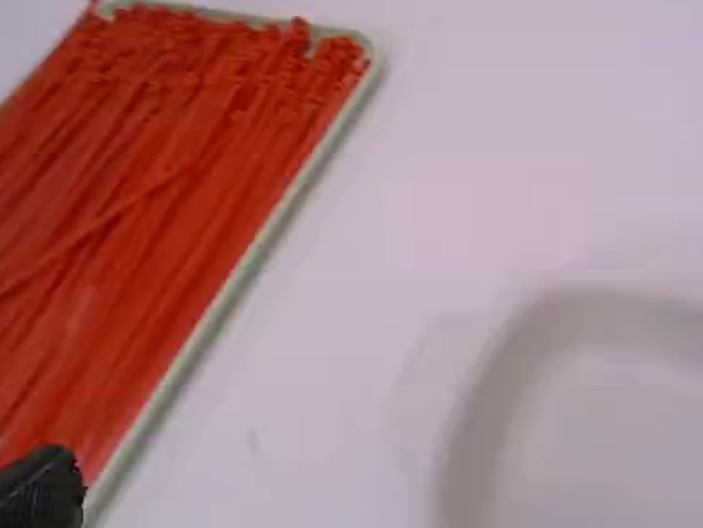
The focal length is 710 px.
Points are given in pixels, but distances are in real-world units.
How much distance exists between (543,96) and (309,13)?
0.191 metres

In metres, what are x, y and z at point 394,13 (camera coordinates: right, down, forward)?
(0.030, -0.170, 0.473)

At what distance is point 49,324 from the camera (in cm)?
39.2

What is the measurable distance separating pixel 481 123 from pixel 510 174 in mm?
42

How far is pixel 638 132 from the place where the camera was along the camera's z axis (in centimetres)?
36.2

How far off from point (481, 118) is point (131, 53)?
0.863ft

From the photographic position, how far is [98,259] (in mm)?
405

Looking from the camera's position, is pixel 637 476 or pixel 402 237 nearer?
pixel 637 476

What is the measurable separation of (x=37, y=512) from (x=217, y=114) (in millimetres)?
372

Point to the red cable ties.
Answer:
(69,248)

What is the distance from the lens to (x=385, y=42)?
458 mm

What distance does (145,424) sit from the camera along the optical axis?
0.346 metres

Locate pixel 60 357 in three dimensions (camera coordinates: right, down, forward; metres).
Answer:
(-0.147, 0.047, 0.378)

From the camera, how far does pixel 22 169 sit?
0.472 meters

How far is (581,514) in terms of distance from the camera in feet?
0.888

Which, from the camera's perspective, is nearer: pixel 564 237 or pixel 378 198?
pixel 564 237

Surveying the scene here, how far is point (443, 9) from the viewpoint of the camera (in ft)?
1.513

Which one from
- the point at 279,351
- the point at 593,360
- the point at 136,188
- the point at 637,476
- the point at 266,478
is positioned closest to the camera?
the point at 637,476
